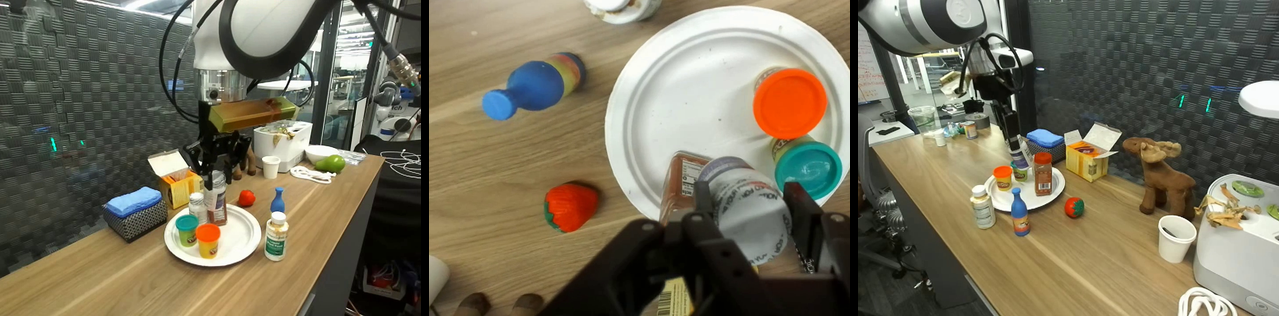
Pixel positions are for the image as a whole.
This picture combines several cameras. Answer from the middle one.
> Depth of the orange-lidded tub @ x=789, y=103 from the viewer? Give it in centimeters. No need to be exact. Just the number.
23
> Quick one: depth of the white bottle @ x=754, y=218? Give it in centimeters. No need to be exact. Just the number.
15
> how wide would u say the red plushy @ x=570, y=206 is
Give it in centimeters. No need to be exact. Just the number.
5
